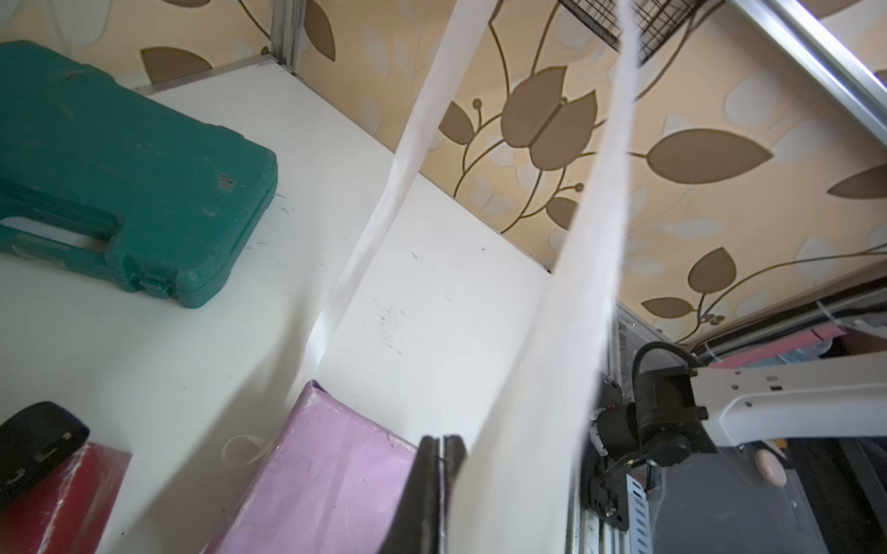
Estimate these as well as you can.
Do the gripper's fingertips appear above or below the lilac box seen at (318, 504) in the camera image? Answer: Above.
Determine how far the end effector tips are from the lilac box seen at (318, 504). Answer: ~167 mm.
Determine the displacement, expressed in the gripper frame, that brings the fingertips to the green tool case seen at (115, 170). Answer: Left 290 mm, up 44 mm, forward 222 mm.
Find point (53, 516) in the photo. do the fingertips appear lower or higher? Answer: Higher.
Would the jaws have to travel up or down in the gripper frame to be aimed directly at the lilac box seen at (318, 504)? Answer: Down.
